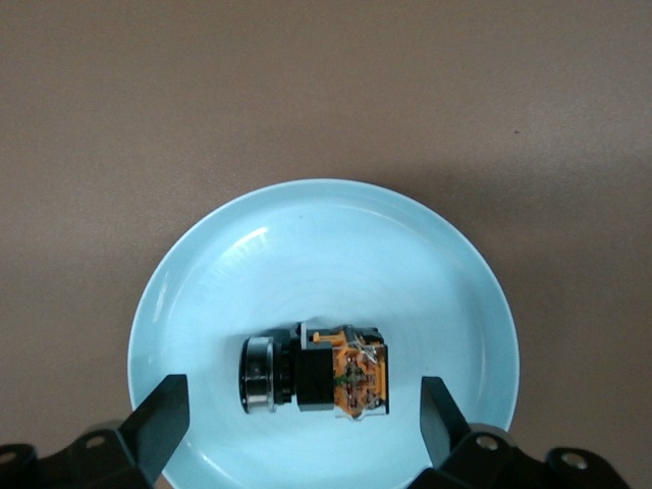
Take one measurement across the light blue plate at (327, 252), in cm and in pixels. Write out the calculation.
True span: about 18.0 cm
Edge pixels: (131, 334), (514, 334)
Span in pixels = 514 - 131 = 383 px
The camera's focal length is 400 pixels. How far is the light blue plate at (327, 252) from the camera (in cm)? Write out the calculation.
Depth = focal length * true span / span in pixels = 400 * 18.0 / 383 = 18.8 cm
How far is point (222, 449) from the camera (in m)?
0.205
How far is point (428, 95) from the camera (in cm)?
19.3
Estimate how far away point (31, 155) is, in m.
0.195
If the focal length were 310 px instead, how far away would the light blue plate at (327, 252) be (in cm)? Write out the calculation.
Depth = focal length * true span / span in pixels = 310 * 18.0 / 383 = 14.6 cm
